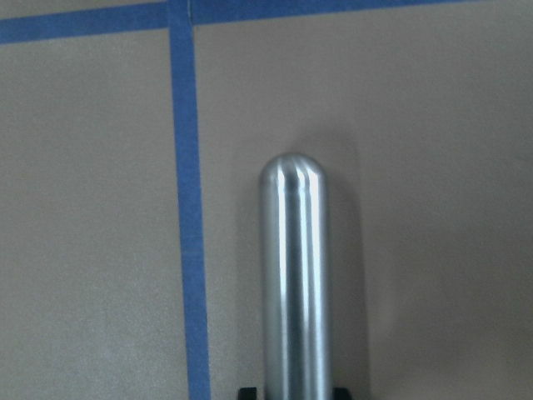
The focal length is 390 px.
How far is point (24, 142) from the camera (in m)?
0.166
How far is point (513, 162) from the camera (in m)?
0.133
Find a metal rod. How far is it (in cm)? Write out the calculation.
Location: (293, 179)
Edge pixels: (263, 277), (326, 276)
Size in pixels = sqrt((326 - 263)^2 + (277 - 276)^2) = 63 px
True size ≈ 2.2 cm
Depth = focal length * true size / size in pixels = 390 * 2.2 / 63 = 13.6 cm
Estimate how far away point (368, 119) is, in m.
0.140
